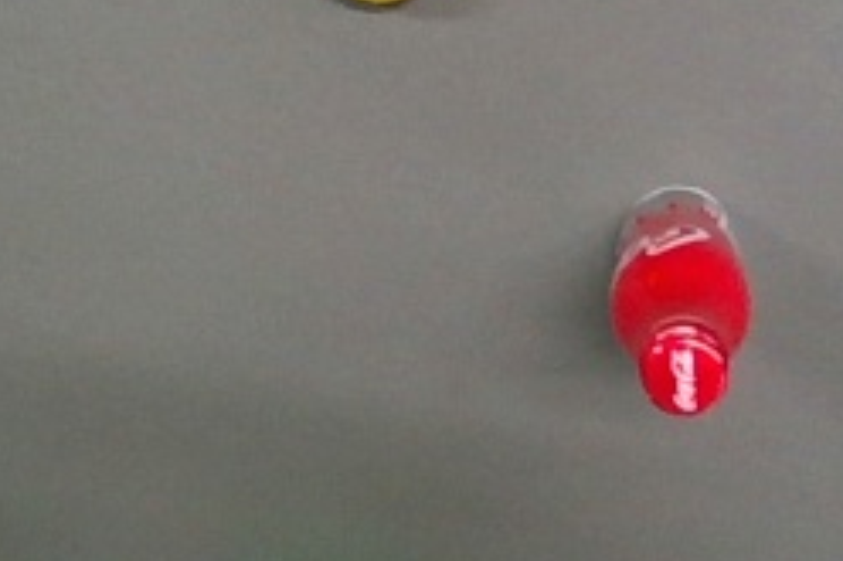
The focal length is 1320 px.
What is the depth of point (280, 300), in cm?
60.4
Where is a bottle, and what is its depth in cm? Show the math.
Position in the image: (681, 304)
Edges: (613, 302), (749, 302)
Size in pixels = 749 - 613 = 136 px
True size: about 4.8 cm
Distance from the camera = focal length * true size / size in pixels = 1320 * 4.8 / 136 = 46.6 cm
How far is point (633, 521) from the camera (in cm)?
61.5
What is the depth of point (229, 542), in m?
0.63
